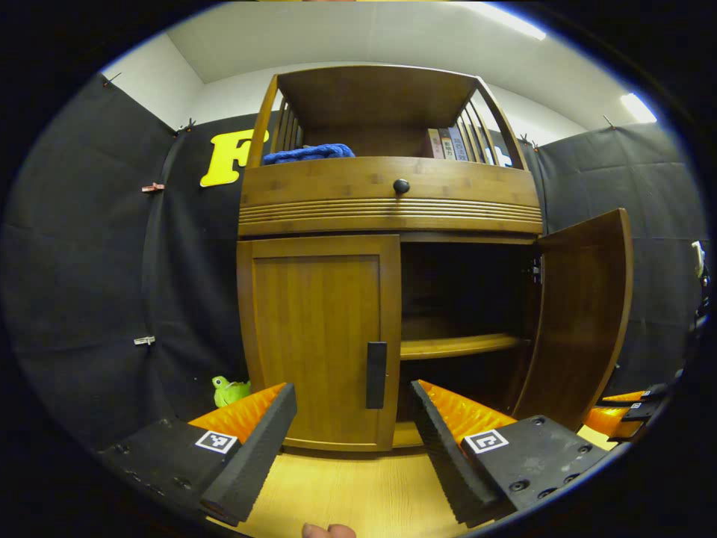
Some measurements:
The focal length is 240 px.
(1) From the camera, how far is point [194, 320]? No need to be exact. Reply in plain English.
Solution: It's 78cm away.
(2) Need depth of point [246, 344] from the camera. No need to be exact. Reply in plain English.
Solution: Close to 38cm.
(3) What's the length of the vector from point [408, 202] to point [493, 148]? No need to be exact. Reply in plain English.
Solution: Best guess: 37cm.
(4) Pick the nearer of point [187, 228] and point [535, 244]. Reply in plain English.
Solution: Point [535, 244] is closer to the camera.
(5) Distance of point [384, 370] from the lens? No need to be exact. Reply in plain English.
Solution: Estimated at 34cm.
